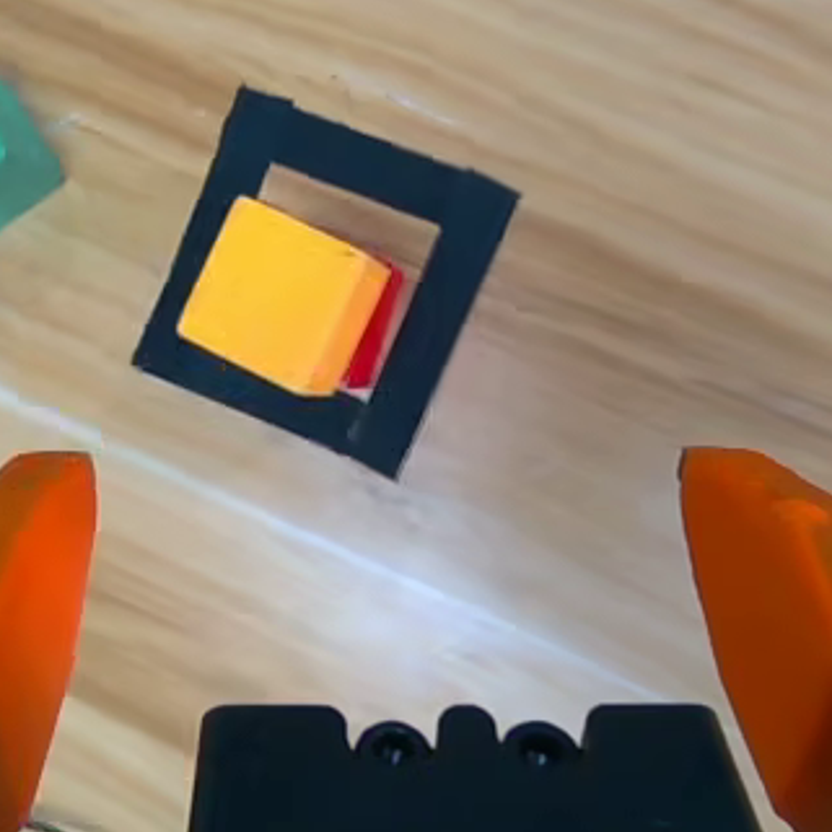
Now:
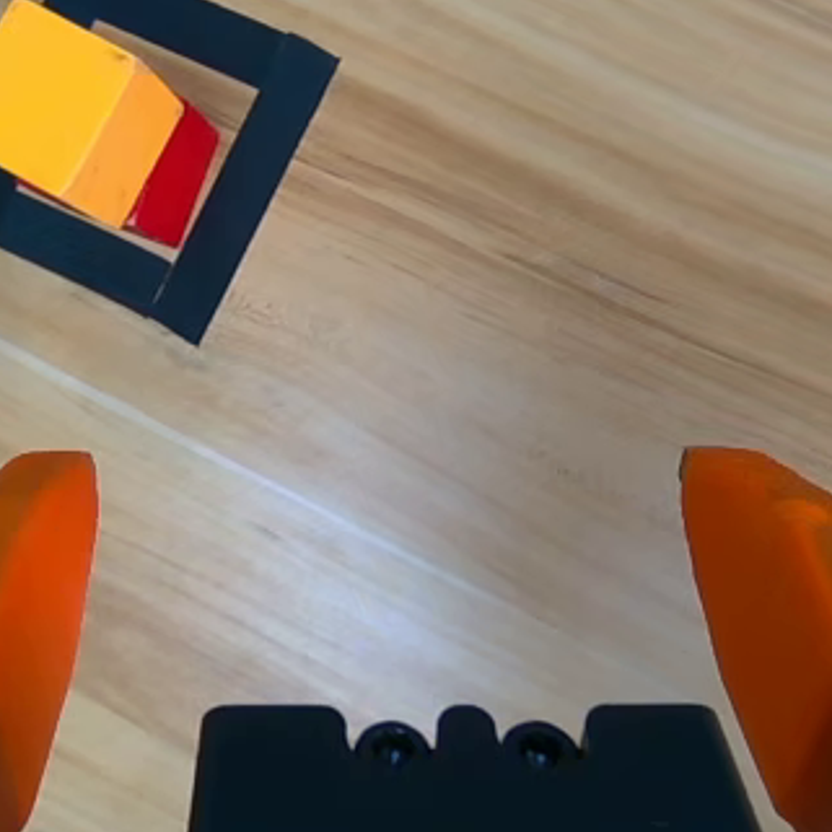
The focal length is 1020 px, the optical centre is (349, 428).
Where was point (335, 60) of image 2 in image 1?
[516, 195]
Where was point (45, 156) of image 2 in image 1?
[278, 352]
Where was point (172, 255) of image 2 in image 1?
[365, 394]
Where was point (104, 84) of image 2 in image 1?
[337, 282]
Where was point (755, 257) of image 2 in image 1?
out of view
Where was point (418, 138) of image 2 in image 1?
[605, 269]
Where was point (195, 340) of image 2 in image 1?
[393, 476]
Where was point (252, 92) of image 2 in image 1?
[434, 228]
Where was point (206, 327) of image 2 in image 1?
[402, 463]
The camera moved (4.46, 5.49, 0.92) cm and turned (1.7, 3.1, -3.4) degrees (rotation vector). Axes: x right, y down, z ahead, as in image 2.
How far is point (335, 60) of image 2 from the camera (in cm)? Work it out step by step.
Same point in image 1: (516, 195)
Lens distortion: small
Corrected for the turn = (516, 195) rotated by (-1.7, -3.1, 3.4) degrees = (471, 237)
Disparity in y = 237 - 60 = 177 px
Pixels from centre = 237 - 428 = -191 px
Depth = (focal length * move down - pixels from centre * move ahead) / disparity = (1020 * 5.49 - (-191) * 0.92) / 177 = (5599.8 - (-175.72)) / 177 = 5775.52 / 177 = 32.6 cm
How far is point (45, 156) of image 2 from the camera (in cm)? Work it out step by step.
Same point in image 1: (278, 352)
Lens distortion: small
Corrected for the turn = (278, 352) rotated by (-1.7, -3.1, 3.4) degrees = (226, 376)
Disparity in y = 376 - 156 = 220 px
Pixels from centre = 376 - 428 = -52 px
Depth = (focal length * move down - pixels from centre * move ahead) / disparity = (1020 * 5.49 - (-52) * 0.92) / 220 = (5599.8 - (-47.84)) / 220 = 5647.64 / 220 = 25.7 cm
